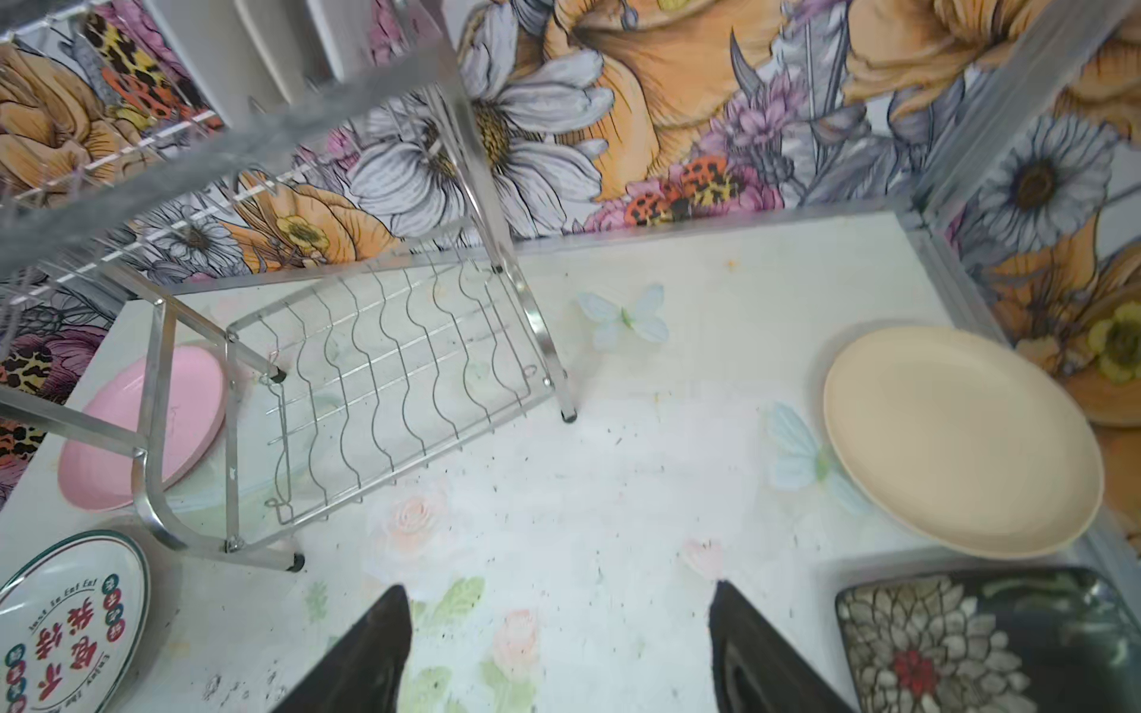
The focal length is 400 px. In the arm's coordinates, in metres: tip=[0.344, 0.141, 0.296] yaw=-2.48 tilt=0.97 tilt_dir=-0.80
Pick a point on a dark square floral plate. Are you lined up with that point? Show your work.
Dark square floral plate: at (963, 642)
Spot straight below the gripper: (607, 608)
Error right in the picture ≈ 0.257 m
Error up in the picture ≈ -0.023 m
Picture right, in the arm's axes = (cos(yaw), sin(yaw)) = (cos(-2.48), sin(-2.48)) = (-0.789, -0.614)
Picture up, in the arm's axes = (-sin(yaw), cos(yaw)) = (0.614, -0.789)
Move = error right × picture right + error up × picture up = 0.257 × (-0.789, -0.614) + (-0.023) × (0.614, -0.789) = (-0.217, -0.140) m
New position = tip + move = (0.344, 0.141) + (-0.217, -0.140) = (0.127, 0.001) m
Distance to move = √((-0.217)² + (-0.140)²) = 0.258 m
Lined up (within 0.02 m)? 0.258 ≥ 0.02, so no
